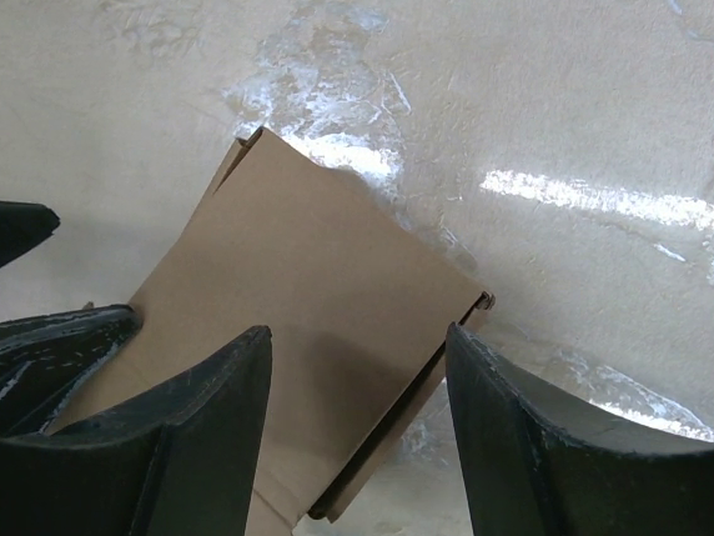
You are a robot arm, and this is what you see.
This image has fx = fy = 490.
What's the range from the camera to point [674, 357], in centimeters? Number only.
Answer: 20.0
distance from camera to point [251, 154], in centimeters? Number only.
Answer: 18.6
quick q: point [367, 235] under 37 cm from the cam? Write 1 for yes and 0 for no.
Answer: 1
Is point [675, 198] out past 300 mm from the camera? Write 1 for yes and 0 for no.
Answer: 0
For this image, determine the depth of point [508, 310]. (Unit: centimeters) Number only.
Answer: 21.9
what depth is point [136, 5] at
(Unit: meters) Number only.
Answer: 0.272
